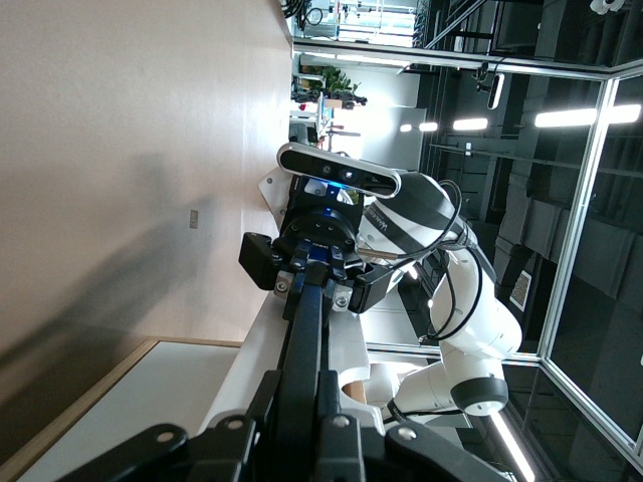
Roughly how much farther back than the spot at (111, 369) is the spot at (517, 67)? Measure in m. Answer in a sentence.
Relative to the spot at (111, 369), the spot at (517, 67) is further back by 1.066 metres.
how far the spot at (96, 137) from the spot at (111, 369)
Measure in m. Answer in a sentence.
The 3D distance between the spot at (96, 137) and the spot at (111, 369) comes to 0.185 metres.
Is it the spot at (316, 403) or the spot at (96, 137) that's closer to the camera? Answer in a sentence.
In the comparison between the spot at (316, 403) and the spot at (96, 137), the closer to the camera is the spot at (316, 403).
